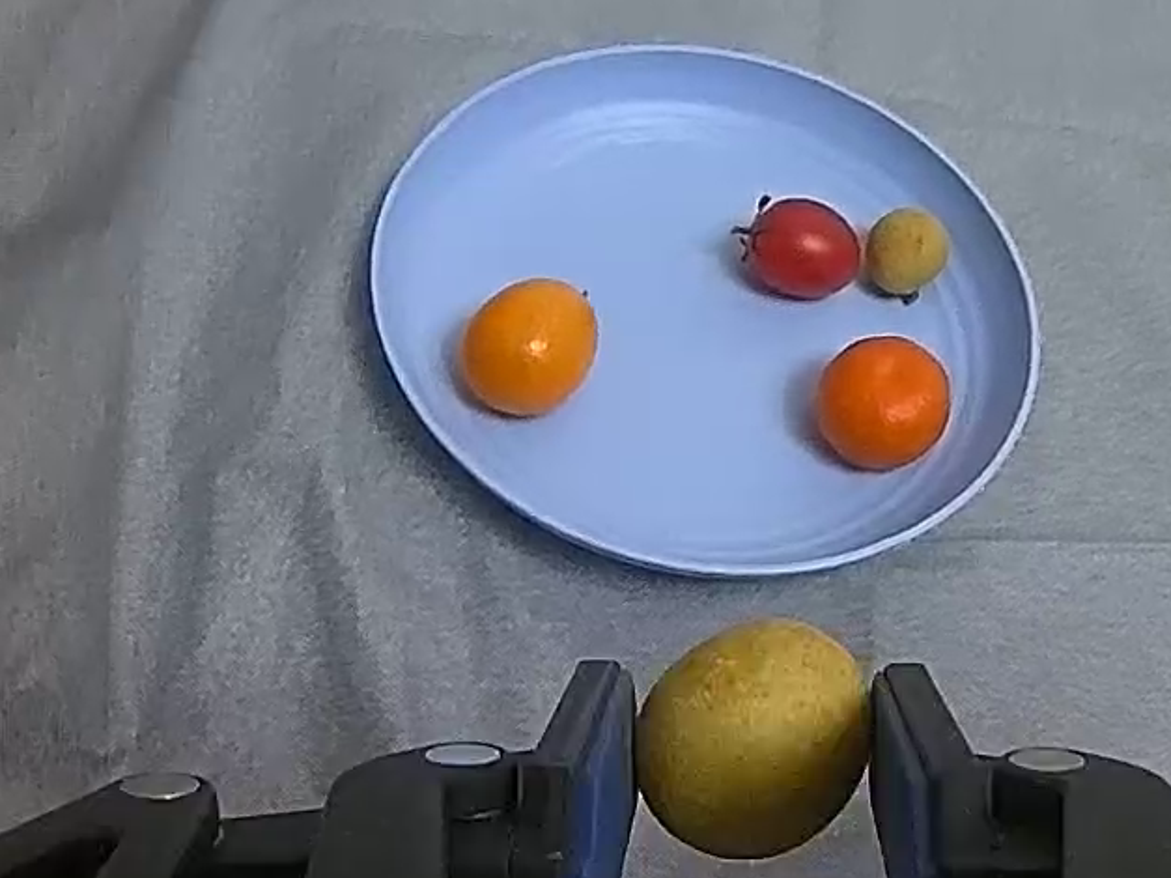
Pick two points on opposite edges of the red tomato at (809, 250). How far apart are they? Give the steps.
True size ~ 3.6 cm
Edge pixels: (740, 250), (861, 250)
Size in pixels = 861 - 740 = 121 px
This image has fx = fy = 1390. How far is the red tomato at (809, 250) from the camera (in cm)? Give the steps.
Depth = focal length * true size / size in pixels = 1390 * 3.6 / 121 = 41.4 cm
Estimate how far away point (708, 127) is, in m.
0.448
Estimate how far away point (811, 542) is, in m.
0.366
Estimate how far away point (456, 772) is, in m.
0.101
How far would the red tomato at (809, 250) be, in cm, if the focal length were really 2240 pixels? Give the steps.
Depth = focal length * true size / size in pixels = 2240 * 3.6 / 121 = 66.6 cm
